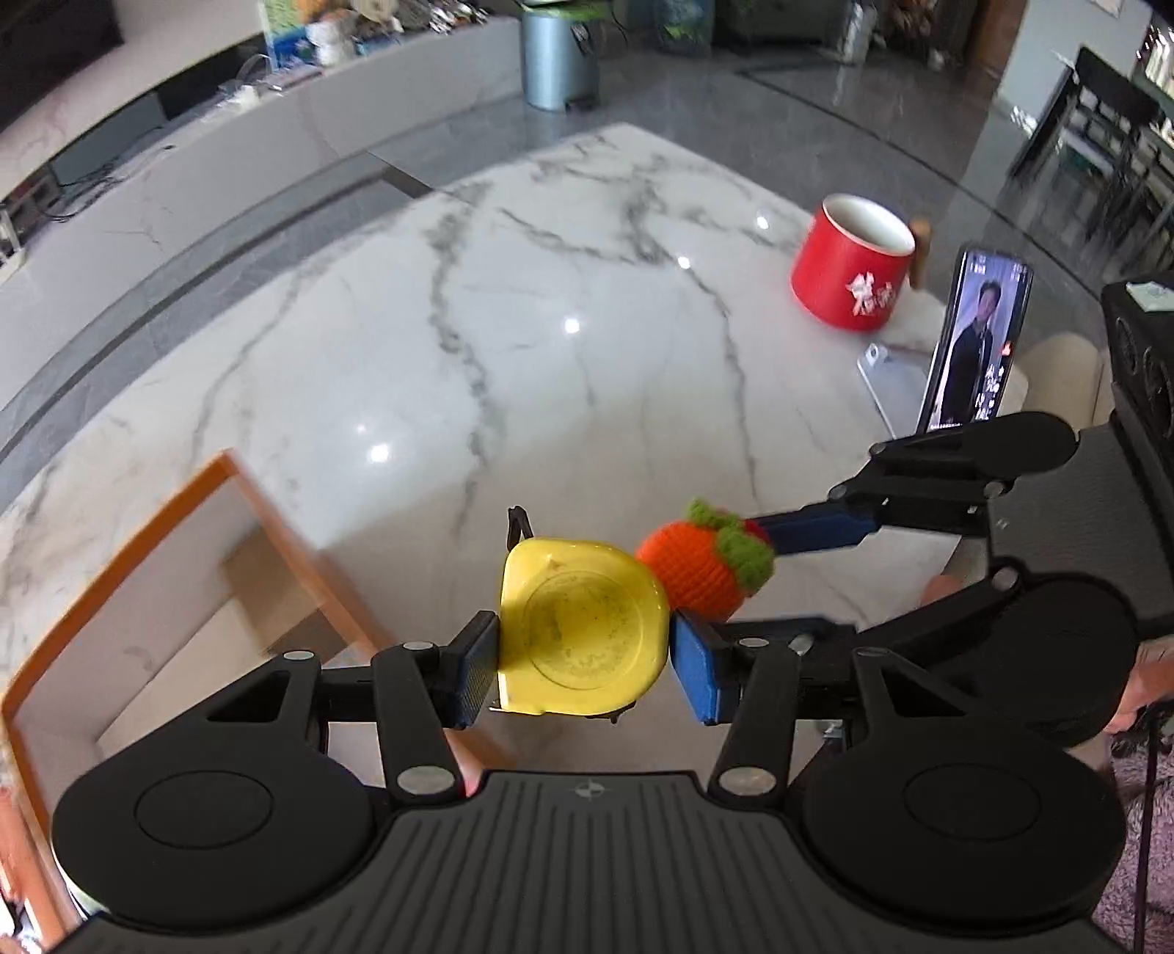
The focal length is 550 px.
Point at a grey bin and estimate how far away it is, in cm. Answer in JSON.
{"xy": [557, 58], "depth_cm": 130.3}
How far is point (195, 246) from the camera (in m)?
1.147
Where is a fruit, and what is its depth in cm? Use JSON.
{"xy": [698, 573], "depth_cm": 18.6}
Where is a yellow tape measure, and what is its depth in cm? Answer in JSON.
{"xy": [582, 635], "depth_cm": 14.1}
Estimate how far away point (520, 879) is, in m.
0.045
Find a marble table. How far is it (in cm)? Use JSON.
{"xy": [478, 366], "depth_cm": 38.3}
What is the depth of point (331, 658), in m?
0.269
